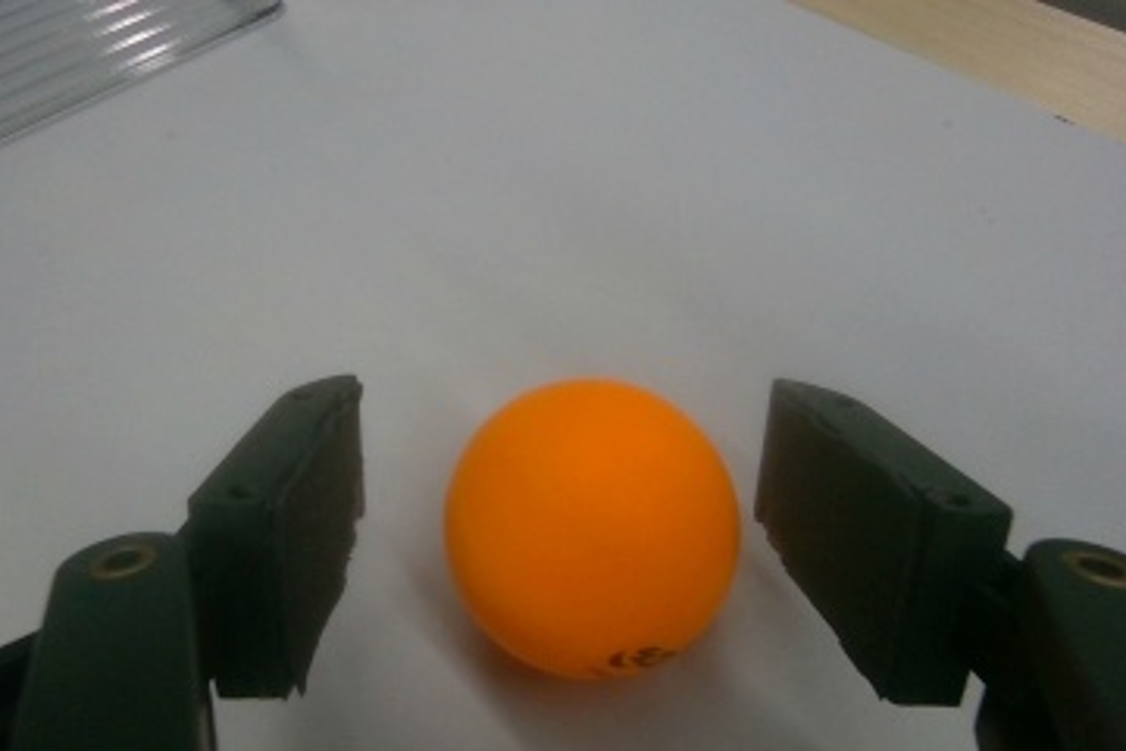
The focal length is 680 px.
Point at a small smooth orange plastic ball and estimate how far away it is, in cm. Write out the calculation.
Location: (589, 505)
Edge pixels: (486, 424), (696, 634)
Size in the image = √((696 − 486)² + (634 − 424)²) = 297 px
Real size ≈ 3.7 cm
Distance from the camera = focal length × real size / size in the image = 680 × 3.7 / 297 = 8.5 cm
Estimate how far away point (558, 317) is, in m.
0.14
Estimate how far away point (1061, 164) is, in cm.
16.5
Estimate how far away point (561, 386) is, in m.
0.09
